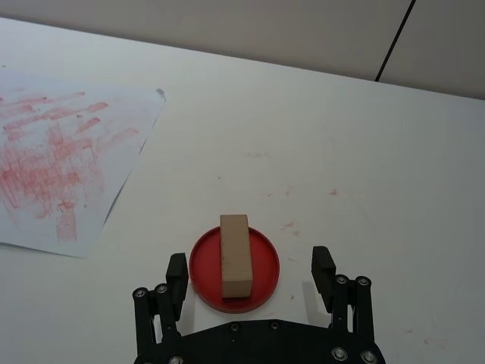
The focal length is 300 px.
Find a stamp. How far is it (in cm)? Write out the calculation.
Pixel: (234, 253)
Endpoints: (234, 215), (238, 297)
Size in pixels = √((238 − 234)² + (297 − 215)²) = 82 px
Real size ≈ 5.3 cm
Distance from the camera = focal length × real size ÷ size in pixels = 300 × 5.3 ÷ 82 = 19.4 cm
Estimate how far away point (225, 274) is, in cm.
17.5
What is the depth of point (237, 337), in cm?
10.6
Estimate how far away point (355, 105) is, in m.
0.354
